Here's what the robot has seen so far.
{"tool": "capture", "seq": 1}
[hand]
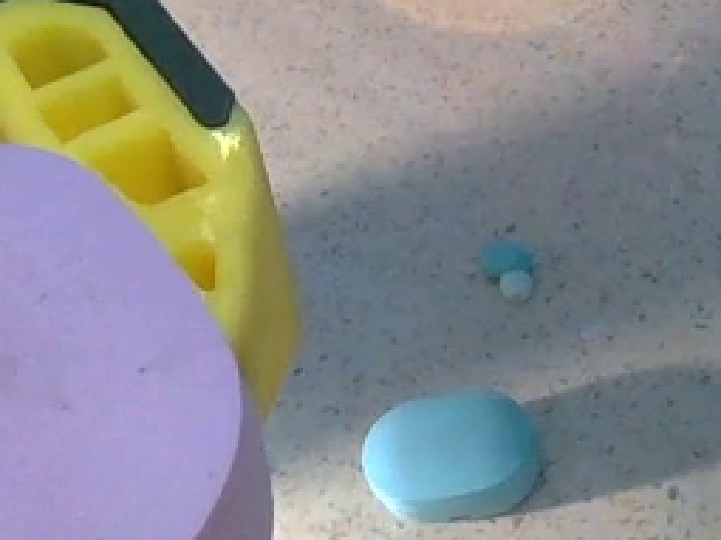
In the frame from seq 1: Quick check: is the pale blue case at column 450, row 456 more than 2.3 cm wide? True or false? True.
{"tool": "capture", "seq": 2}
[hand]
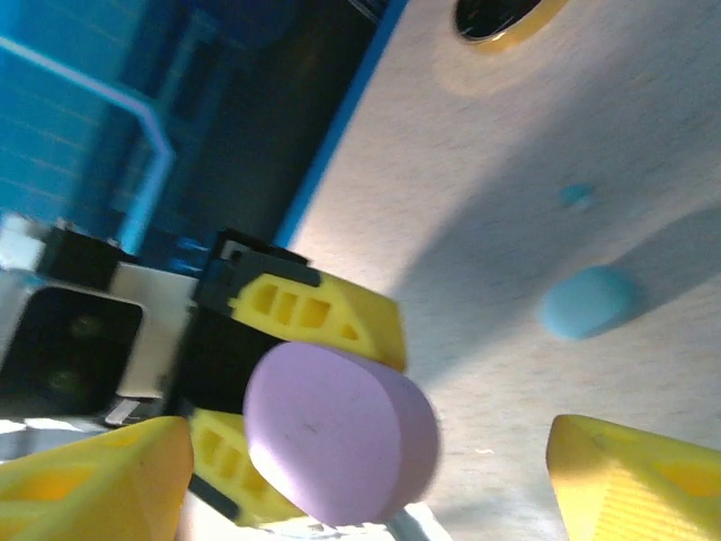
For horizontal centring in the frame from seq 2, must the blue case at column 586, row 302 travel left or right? Left.
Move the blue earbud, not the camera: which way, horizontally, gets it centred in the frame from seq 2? Left.
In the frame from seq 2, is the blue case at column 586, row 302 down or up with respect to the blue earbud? Down.
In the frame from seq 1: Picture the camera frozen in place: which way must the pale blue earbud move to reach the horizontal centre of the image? Left.
